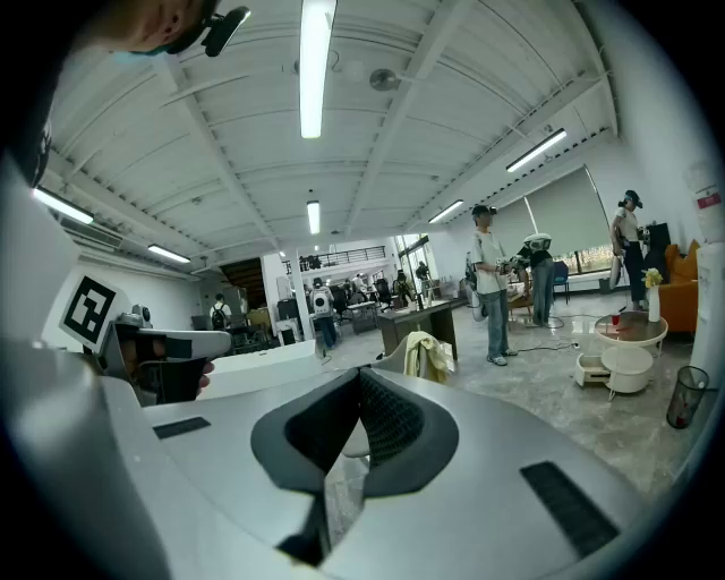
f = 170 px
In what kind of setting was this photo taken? It is a large indoor workspace with a white ceiling and a shiny grey floor.
Distance of the point at [254, 340] from the lens? Answer in a sentence. The depth is 3.96 meters.
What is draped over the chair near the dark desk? A pale yellow cloth or garment
Now find how far the point at [282, 168] is from the garment at [428, 354]. Answer in a sentence. That's roughly 2.57 meters.
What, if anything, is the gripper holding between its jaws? Nothing
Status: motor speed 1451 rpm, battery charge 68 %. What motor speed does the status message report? 1451 rpm
I'd like to know which is nearer the camera: the point at [442, 338] or the garment at [428, 354]. Answer in a sentence. Pretty sure it's the garment at [428, 354].
